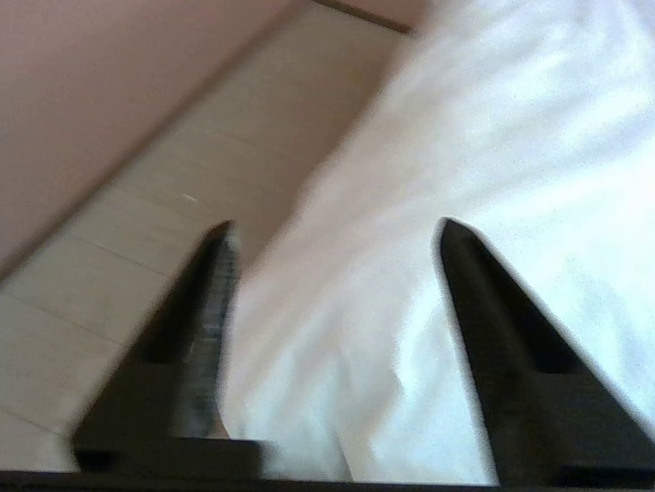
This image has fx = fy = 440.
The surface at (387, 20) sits 2.33 m from the camera.
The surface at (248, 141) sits 1.42 m from the camera.
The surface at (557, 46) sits 0.83 m from the camera.
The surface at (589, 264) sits 0.43 m from the camera.
